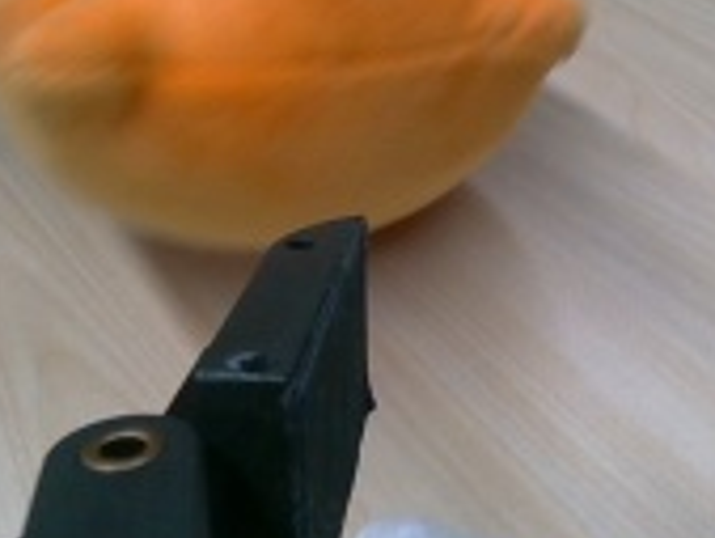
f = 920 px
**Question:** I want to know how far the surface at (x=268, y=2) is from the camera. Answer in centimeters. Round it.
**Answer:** 17

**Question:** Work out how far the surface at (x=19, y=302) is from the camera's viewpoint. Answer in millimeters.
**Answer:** 250

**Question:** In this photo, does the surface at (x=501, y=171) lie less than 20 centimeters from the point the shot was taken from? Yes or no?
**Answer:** No.

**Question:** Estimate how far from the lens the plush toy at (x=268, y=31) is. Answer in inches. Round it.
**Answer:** 7

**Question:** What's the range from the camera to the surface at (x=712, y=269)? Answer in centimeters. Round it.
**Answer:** 23

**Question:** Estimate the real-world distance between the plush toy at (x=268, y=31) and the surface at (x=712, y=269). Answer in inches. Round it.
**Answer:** 5

